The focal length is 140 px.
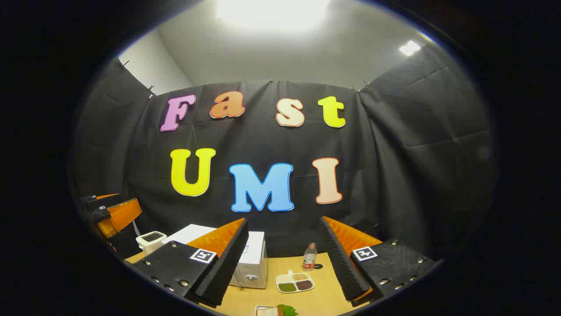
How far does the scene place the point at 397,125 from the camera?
61.3cm

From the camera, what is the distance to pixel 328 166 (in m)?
0.799

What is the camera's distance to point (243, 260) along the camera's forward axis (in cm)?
34.2

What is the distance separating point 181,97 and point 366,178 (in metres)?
1.437

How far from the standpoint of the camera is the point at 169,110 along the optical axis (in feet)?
2.295

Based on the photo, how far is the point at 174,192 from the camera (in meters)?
0.641

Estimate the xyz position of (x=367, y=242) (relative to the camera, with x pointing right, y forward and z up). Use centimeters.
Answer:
(6.9, 7.7, -7.4)

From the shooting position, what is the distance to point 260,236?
1.840 ft

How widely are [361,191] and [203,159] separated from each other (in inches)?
38.46

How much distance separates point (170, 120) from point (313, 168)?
1004 millimetres

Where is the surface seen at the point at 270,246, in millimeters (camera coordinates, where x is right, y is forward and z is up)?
(-66, 670, -567)

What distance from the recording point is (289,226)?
2.332 ft

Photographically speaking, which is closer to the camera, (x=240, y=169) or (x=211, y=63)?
(x=240, y=169)

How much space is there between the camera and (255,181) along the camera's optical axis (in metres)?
0.740

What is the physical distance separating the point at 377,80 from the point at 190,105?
1385mm

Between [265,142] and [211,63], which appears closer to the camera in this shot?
[265,142]

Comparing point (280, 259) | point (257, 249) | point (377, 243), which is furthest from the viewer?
point (280, 259)
